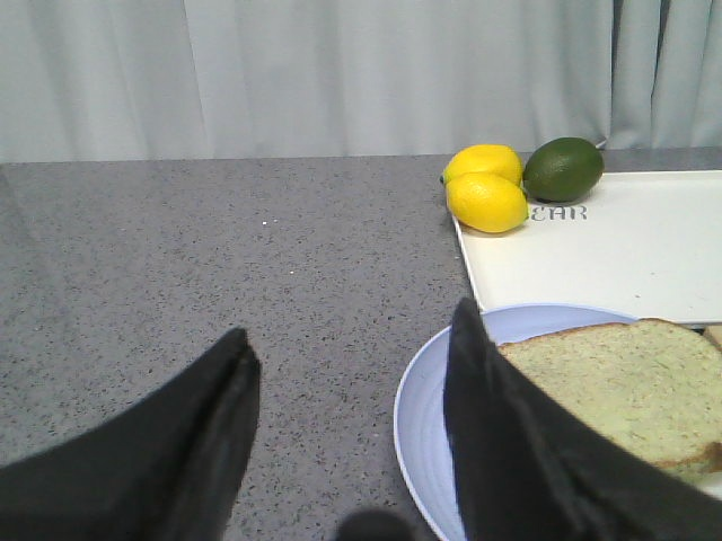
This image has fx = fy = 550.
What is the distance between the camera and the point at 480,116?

Its depth is about 727 millimetres.

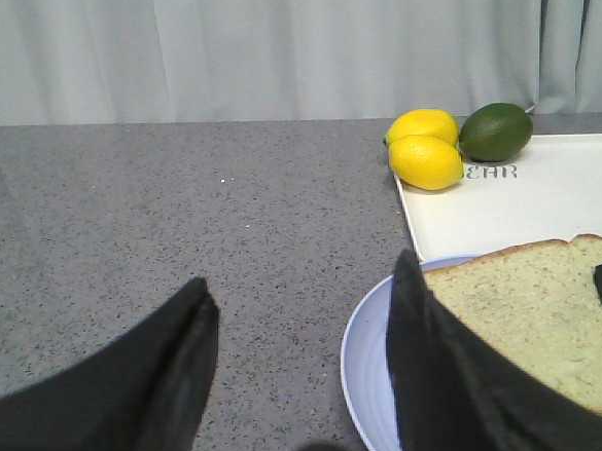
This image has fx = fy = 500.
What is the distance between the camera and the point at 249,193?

Its depth is about 568 millimetres.

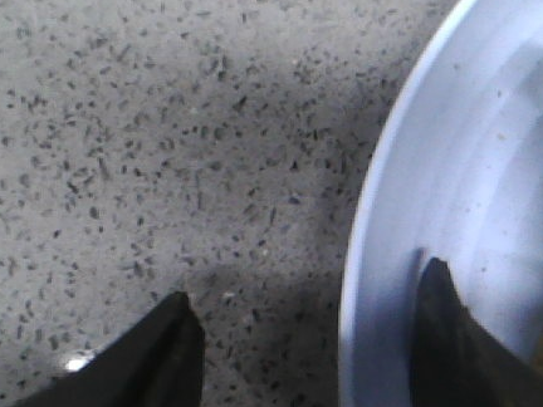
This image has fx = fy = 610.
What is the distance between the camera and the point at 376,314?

Its depth is about 119 millimetres.

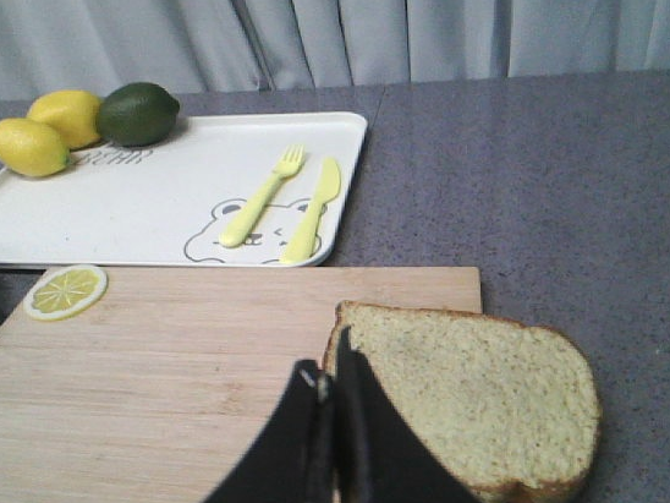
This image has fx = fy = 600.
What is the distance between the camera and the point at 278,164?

Its depth is about 576 millimetres.

